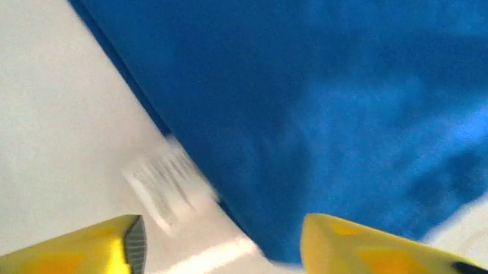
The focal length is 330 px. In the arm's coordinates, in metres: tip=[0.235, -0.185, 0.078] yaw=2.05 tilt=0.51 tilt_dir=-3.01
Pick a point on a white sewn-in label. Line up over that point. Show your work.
White sewn-in label: at (169, 182)
Going straight down, the gripper lands at: (197, 187)
Error right in the image ≈ -0.013 m
Error up in the image ≈ 0.002 m
Image right, in the arm's axes = (cos(yaw), sin(yaw)) = (cos(2.05), sin(2.05)) = (-0.461, 0.887)
Image up, in the arm's axes = (-sin(yaw), cos(yaw)) = (-0.887, -0.461)
Move = error right × image right + error up × image up = -0.013 × (-0.461, 0.887) + 0.002 × (-0.887, -0.461) = (0.004, -0.012) m
Target = tip + move = (0.235, -0.185) + (0.004, -0.012) = (0.239, -0.197) m
Length of the move = √(0.004² + (-0.012)²) = 0.013 m
Lined up before the move (within 0.02 m)? 0.013 < 0.02, so yes
